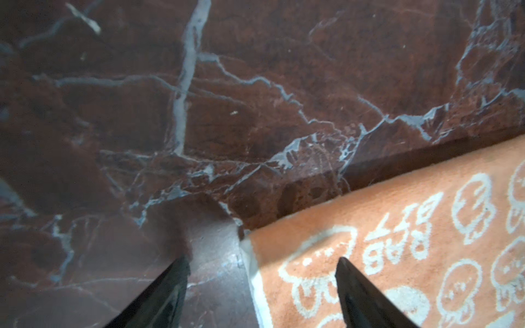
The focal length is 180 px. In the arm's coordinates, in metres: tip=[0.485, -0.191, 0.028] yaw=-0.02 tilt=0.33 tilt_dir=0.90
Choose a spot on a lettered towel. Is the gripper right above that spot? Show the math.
Lettered towel: pixel (429, 230)
Where the gripper would land: (258, 264)
Offset right in the picture ≈ 0.116 m
Offset up in the picture ≈ 0.004 m
Picture right, in the arm's axes = (cos(yaw), sin(yaw)) = (cos(-0.02), sin(-0.02)) = (1.000, -0.020)
Picture up, in the arm's axes = (-sin(yaw), cos(yaw)) = (0.020, 1.000)
Move = offset right × picture right + offset up × picture up = 0.116 × (1.000, -0.020) + 0.004 × (0.020, 1.000) = (0.116, 0.002) m
Goal = tip + move = (0.485, -0.191) + (0.116, 0.002) = (0.601, -0.189) m
Distance to move = √(0.116² + 0.002²) = 0.116 m
Lined up (within 0.02 m)? 0.116 ≥ 0.02, so no
